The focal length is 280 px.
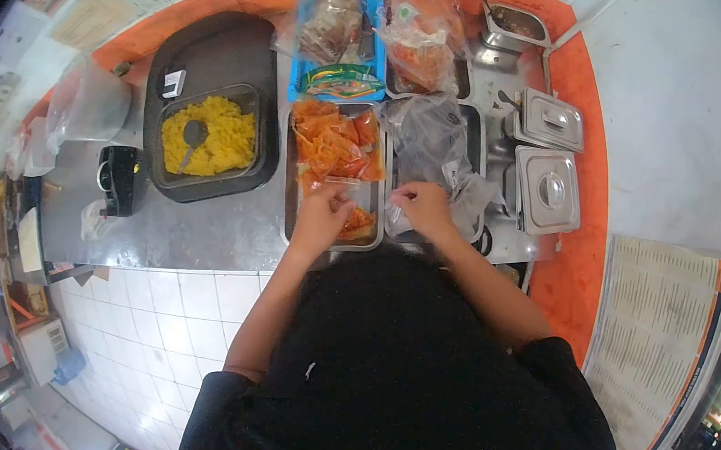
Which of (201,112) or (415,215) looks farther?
(201,112)

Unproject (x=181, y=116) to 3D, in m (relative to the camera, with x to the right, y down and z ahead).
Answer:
(-0.428, -0.261, 0.526)

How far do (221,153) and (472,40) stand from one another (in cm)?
69.3

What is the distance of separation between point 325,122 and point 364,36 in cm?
25.8

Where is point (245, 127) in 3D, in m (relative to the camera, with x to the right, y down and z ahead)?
(-0.254, -0.216, 0.549)

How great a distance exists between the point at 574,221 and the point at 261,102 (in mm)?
749

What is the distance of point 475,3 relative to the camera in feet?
1.73

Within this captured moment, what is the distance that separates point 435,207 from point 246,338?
361mm

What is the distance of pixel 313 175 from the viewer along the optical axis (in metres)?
0.57

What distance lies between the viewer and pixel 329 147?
516mm

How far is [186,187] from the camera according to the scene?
57.2cm

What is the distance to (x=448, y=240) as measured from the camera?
0.41 meters

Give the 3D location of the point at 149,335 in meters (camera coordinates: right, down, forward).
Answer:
(-1.655, 0.833, 1.570)

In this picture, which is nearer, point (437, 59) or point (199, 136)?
point (437, 59)

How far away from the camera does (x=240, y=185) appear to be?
586 mm

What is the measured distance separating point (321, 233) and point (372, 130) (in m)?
0.27

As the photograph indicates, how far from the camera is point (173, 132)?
1.778 feet

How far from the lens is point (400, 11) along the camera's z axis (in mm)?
414

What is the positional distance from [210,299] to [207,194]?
3.953ft

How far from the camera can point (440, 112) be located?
497mm
